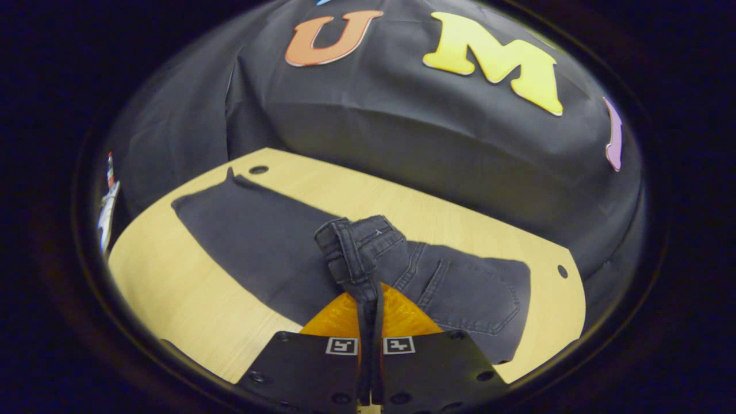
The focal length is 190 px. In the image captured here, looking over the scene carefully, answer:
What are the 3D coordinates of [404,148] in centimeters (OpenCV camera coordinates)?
(8.6, -17.4, 41.2)

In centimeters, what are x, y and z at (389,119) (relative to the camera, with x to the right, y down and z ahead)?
(4.8, -24.5, 37.9)

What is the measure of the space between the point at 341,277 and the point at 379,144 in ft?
1.275

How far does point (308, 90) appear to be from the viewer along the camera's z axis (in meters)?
0.375

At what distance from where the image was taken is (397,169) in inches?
17.95

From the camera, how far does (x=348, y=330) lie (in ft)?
0.267

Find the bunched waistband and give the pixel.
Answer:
(353,244)

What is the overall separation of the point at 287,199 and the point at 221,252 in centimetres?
16.3

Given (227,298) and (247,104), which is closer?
(227,298)

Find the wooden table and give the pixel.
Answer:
(172, 287)

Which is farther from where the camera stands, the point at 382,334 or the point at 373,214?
the point at 373,214

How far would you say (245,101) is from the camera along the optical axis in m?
0.409

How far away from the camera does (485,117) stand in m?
0.287

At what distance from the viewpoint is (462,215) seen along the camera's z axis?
393mm

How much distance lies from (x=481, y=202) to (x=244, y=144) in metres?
0.778

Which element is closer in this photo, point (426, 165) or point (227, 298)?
point (227, 298)

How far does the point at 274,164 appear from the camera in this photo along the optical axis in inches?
18.04

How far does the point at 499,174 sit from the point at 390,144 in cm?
28.1

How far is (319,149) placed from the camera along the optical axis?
19.43 inches
